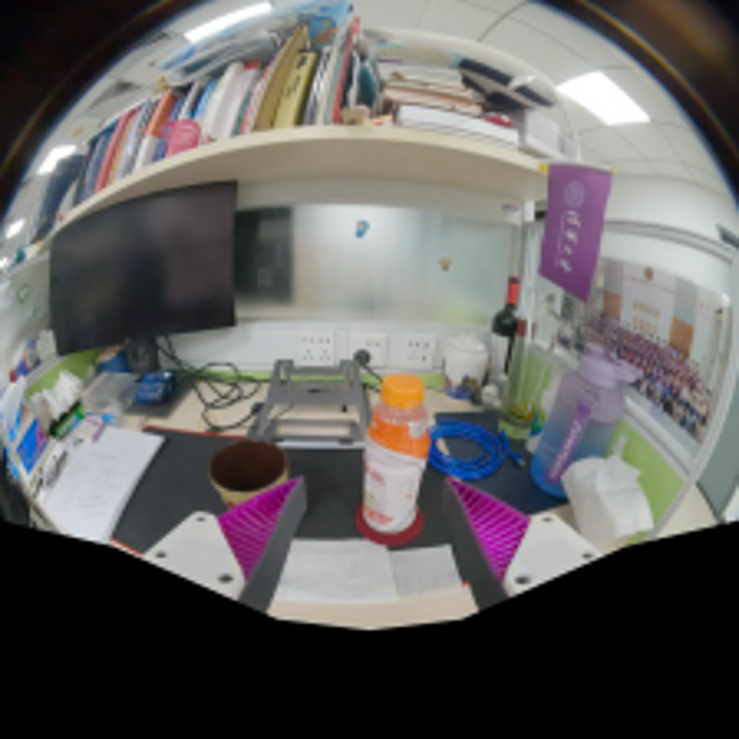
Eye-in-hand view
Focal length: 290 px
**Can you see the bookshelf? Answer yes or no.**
Yes.

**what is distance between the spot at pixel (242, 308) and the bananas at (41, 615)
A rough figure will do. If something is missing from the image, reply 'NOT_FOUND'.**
NOT_FOUND

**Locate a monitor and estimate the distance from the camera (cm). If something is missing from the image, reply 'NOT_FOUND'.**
(143, 265), 42 cm

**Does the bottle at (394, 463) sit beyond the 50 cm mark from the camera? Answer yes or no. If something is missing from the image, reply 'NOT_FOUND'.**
No.

